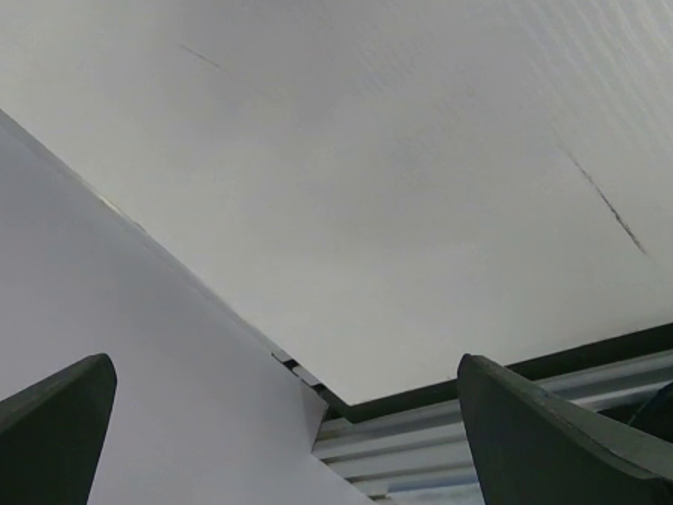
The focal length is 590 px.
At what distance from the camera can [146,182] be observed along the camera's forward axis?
29.8cm

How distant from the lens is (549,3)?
193mm

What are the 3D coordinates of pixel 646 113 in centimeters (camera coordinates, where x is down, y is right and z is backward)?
(-4.6, 10.3, -20.8)

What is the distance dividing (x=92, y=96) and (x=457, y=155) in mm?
166

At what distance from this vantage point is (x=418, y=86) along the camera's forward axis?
0.223 meters

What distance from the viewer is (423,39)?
21.1 centimetres

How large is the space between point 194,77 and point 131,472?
0.240 meters

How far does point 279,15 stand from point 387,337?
18.0 cm

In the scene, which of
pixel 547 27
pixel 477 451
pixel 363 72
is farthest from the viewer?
pixel 363 72

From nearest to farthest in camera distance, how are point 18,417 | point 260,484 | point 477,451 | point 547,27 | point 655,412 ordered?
point 18,417 → point 477,451 → point 547,27 → point 655,412 → point 260,484

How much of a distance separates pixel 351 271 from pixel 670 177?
0.142 meters

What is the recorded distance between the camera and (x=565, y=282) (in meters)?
0.267

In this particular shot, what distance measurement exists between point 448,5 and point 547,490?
0.158 m

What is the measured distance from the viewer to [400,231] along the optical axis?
0.273m

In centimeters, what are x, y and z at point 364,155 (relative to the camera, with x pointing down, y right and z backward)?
(-4.0, 1.1, -25.0)

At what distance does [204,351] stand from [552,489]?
0.345 metres

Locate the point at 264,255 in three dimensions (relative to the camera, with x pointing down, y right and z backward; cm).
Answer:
(0.2, -3.8, -31.1)

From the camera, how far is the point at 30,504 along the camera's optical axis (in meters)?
0.096

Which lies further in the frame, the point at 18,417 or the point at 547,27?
the point at 547,27

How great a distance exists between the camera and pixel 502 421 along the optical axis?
0.119m

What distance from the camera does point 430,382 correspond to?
0.348 m

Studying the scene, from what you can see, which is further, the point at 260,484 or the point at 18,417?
the point at 260,484

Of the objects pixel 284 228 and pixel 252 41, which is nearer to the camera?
pixel 252 41
